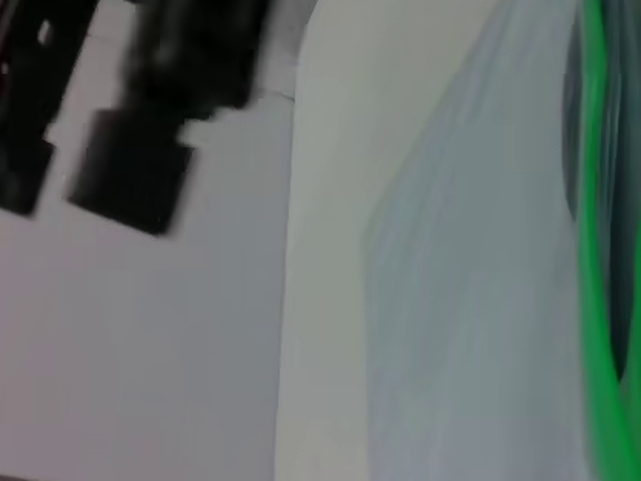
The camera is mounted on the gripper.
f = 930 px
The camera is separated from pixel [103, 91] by 73.2 cm.
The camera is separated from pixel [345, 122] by 63.6 cm.
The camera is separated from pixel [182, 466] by 58.3 cm.
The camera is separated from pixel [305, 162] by 72.6 cm.
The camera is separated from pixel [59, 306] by 62.0 cm.
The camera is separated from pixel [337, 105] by 67.0 cm.
